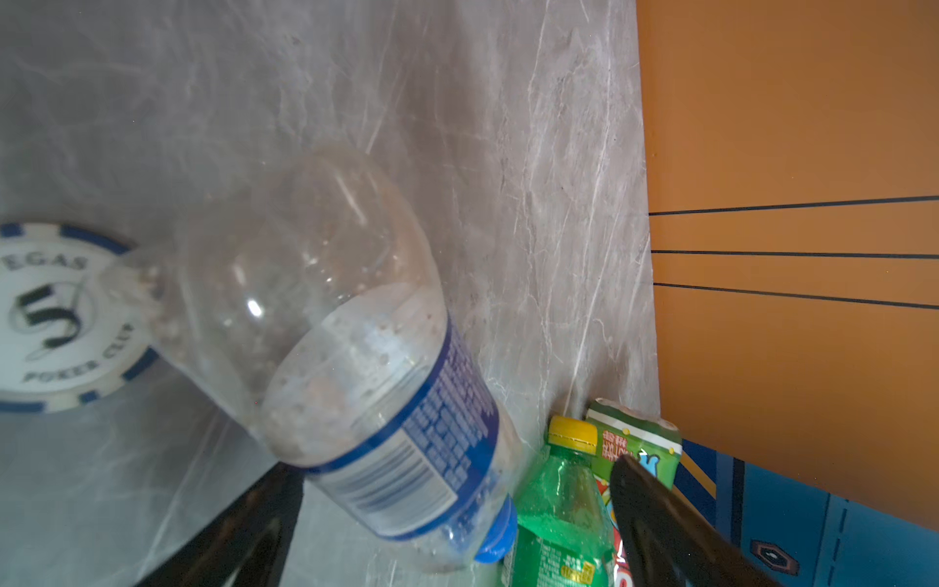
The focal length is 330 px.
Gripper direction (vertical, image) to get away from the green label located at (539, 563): up.
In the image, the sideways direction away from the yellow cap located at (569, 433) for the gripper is left.
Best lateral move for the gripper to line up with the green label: right.
